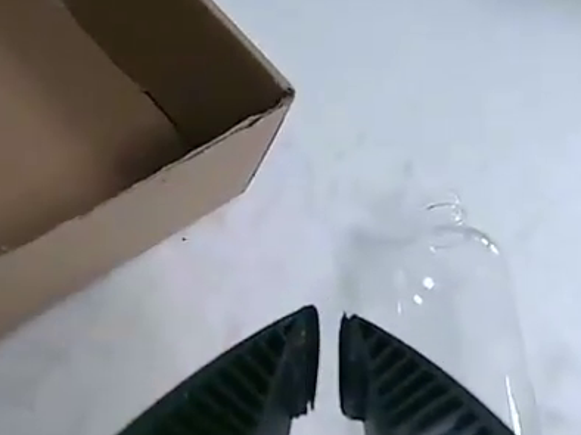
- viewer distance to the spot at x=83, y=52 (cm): 24.8
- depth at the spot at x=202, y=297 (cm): 21.0
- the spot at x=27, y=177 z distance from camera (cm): 21.3
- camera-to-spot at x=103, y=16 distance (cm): 24.3
